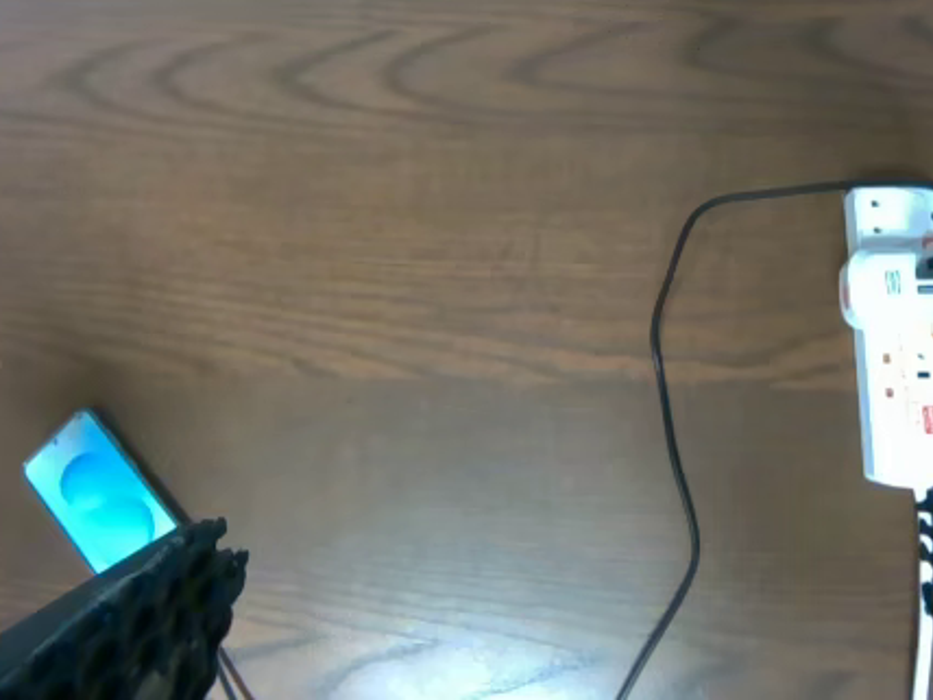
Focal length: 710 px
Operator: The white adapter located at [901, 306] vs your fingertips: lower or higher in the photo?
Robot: Higher
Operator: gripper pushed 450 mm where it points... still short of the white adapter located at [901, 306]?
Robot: Nope
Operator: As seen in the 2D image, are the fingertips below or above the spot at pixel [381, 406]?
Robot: Below
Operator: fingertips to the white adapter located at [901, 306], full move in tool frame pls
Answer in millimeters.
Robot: Right by 214 mm; down by 112 mm; forward by 328 mm
